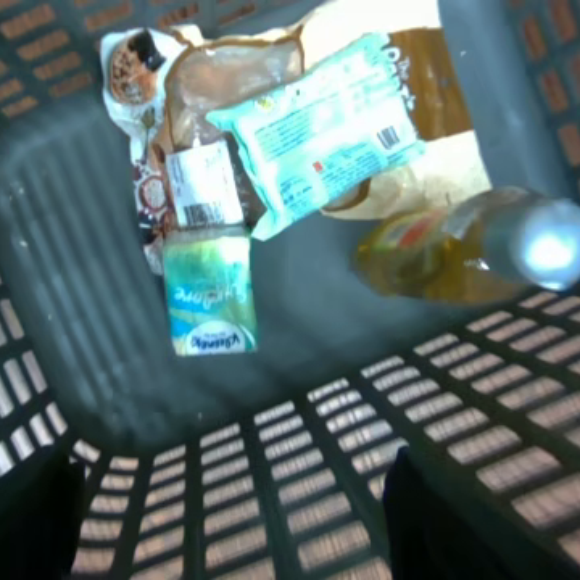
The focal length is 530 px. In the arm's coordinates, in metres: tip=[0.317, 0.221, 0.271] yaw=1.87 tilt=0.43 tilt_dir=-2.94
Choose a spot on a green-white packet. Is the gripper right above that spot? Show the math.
Green-white packet: pixel (211, 294)
Where the gripper would land: (199, 337)
Offset right in the picture ≈ 0.007 m
Offset up in the picture ≈ 0.026 m
Picture right, in the arm's axes = (cos(yaw), sin(yaw)) = (cos(1.87), sin(1.87)) = (-0.295, 0.956)
Picture up, in the arm's axes = (-sin(yaw), cos(yaw)) = (-0.956, -0.295)
Move = offset right · picture right + offset up · picture up = 0.007 · (-0.295, 0.956) + 0.026 · (-0.956, -0.295) = (-0.027, -0.001) m
New position = tip + move = (0.317, 0.221) + (-0.027, -0.001) = (0.290, 0.220) m
Length of the move = √((-0.027)² + (-0.001)²) = 0.027 m
Lined up (within 0.02 m)? 0.027 ≥ 0.02, so no
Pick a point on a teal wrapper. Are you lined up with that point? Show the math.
Teal wrapper: pixel (332, 129)
Where the gripper would land: (199, 337)
Offset right in the picture ≈ 0.074 m
Offset up in the picture ≈ 0.119 m
Picture right, in the arm's axes = (cos(yaw), sin(yaw)) = (cos(1.87), sin(1.87)) = (-0.295, 0.956)
Picture up, in the arm's axes = (-sin(yaw), cos(yaw)) = (-0.956, -0.295)
Move = offset right · picture right + offset up · picture up = 0.074 · (-0.295, 0.956) + 0.119 · (-0.956, -0.295) = (-0.136, 0.036) m
New position = tip + move = (0.317, 0.221) + (-0.136, 0.036) = (0.181, 0.257) m
Length of the move = √((-0.136)² + 0.036²) = 0.141 m
Lined up (within 0.02 m)? 0.141 ≥ 0.02, so no
